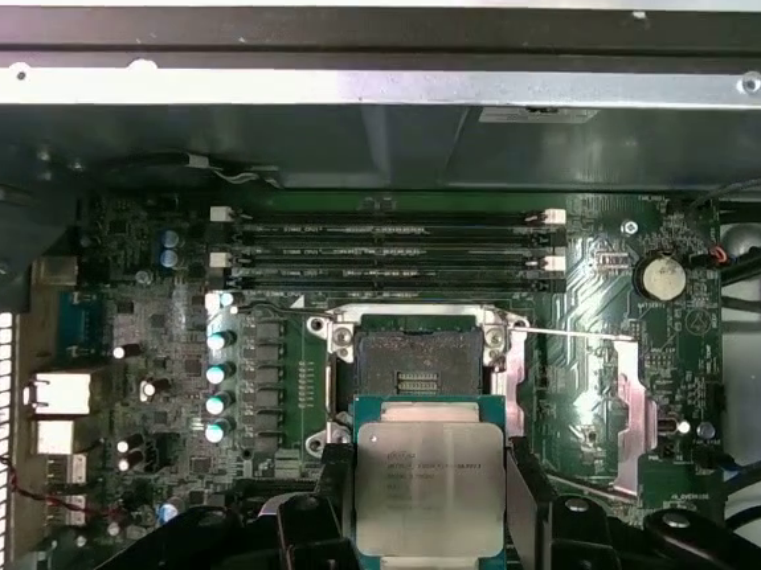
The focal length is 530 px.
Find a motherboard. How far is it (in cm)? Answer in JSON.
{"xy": [240, 312], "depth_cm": 24.4}
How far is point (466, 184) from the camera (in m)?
0.24
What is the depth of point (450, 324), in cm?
24.3
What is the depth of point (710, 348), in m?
0.24
